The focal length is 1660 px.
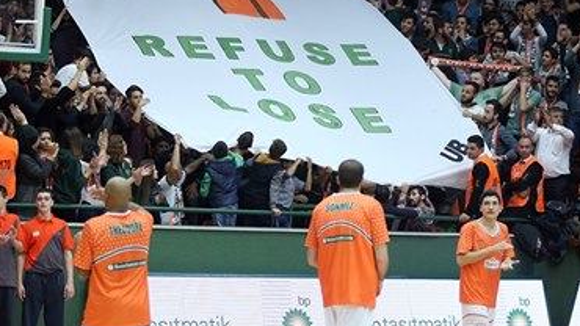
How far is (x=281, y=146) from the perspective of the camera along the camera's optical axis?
20594 millimetres

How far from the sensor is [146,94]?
2128 cm

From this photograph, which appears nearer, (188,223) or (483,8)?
(188,223)

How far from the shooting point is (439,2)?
2580 centimetres

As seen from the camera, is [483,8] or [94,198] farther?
[483,8]

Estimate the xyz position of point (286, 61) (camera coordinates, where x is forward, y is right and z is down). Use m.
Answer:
(23.22, -0.05, -1.41)

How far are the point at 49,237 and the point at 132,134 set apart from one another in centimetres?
281

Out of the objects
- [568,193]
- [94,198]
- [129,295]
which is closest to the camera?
[129,295]

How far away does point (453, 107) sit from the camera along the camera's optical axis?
76.1 ft

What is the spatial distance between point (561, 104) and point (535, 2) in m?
2.91

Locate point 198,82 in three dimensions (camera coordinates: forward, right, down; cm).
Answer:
(2202, -121, -107)

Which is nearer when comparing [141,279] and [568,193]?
[141,279]

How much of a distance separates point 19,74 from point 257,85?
3964mm

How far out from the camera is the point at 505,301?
869 inches

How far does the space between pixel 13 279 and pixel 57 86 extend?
3.12m

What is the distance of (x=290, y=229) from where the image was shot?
21.0 metres

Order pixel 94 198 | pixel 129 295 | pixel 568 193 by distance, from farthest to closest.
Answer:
pixel 568 193 → pixel 94 198 → pixel 129 295

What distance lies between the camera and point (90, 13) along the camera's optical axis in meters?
22.1

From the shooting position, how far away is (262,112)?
72.1 ft

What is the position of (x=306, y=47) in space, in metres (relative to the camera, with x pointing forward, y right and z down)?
(23.69, 0.23, -1.64)

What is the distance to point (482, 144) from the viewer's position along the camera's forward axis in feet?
72.0

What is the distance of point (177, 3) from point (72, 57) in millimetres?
2042

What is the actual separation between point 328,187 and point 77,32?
13.0ft
